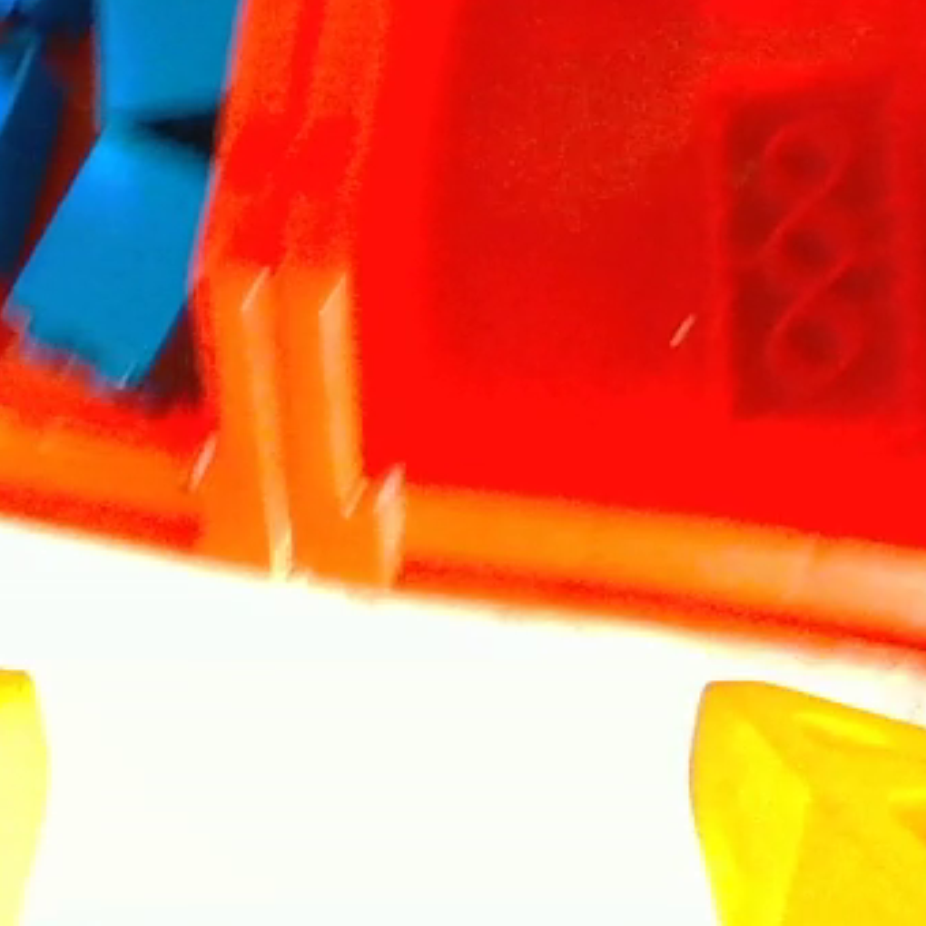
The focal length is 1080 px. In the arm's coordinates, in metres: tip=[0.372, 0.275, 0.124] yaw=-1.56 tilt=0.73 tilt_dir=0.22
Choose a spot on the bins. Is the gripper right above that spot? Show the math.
Bins: pixel (303, 298)
Spot straight below the gripper: (477, 681)
Offset right in the picture: about -0.014 m
Offset up in the picture: about 0.049 m
Picture right, in the arm's axes = (cos(yaw), sin(yaw)) = (cos(-1.56), sin(-1.56)) = (0.011, -1.000)
Picture up, in the arm's axes = (-sin(yaw), cos(yaw)) = (1.000, 0.011)
Move = offset right * picture right + offset up * picture up = -0.014 * (0.011, -1.000) + 0.049 * (1.000, 0.011) = (0.049, 0.015) m
New position = tip + move = (0.372, 0.275) + (0.049, 0.015) = (0.421, 0.290) m
Distance to move = sqrt(0.049^2 + 0.015^2) = 0.051 m
Lined up (within 0.02 m)? 0.051 >= 0.02, so no
